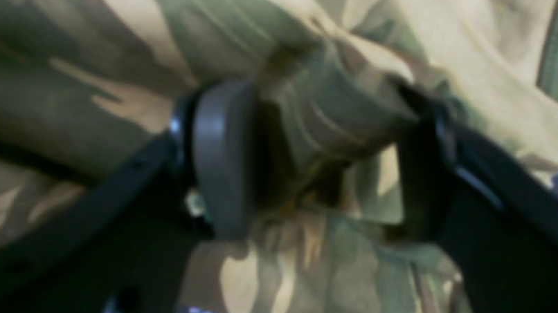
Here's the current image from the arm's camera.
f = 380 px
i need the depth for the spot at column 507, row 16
11.4 cm
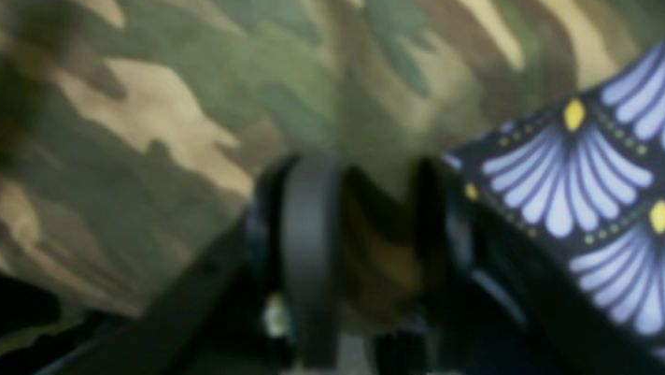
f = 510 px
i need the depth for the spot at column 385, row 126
11.9 cm
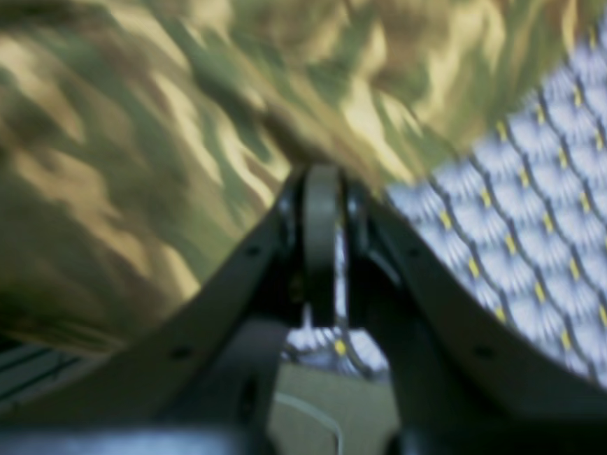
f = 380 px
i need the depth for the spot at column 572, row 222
19.7 cm
